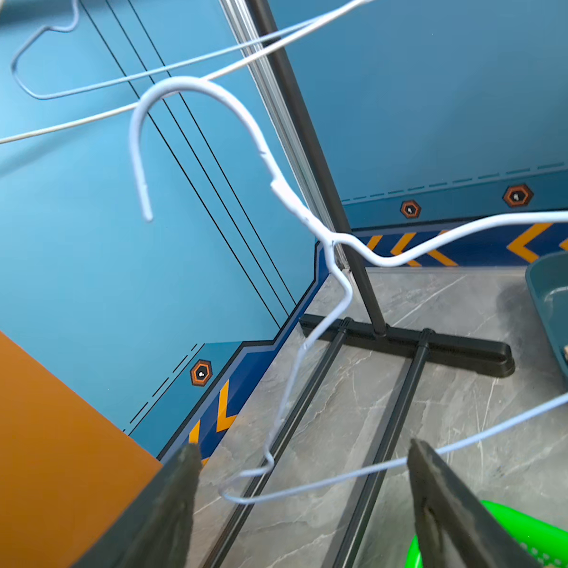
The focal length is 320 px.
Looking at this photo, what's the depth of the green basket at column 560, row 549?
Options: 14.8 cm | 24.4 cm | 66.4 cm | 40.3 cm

24.4 cm

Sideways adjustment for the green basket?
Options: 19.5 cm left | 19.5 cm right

19.5 cm right

